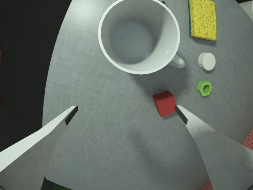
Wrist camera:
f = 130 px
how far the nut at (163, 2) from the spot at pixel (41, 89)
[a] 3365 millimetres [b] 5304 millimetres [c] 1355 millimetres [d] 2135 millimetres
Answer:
[c]
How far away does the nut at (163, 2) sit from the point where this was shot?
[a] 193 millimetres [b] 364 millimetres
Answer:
[a]
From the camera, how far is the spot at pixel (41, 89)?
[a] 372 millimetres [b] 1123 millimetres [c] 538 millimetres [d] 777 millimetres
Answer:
[b]
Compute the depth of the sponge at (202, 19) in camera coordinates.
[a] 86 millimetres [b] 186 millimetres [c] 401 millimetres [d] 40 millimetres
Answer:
[b]
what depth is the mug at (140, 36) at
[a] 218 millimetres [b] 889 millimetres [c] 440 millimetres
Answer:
[a]
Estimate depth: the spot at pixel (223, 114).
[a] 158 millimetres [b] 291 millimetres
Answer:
[b]
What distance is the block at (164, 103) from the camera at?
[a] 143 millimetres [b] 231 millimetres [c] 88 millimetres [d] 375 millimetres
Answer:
[b]
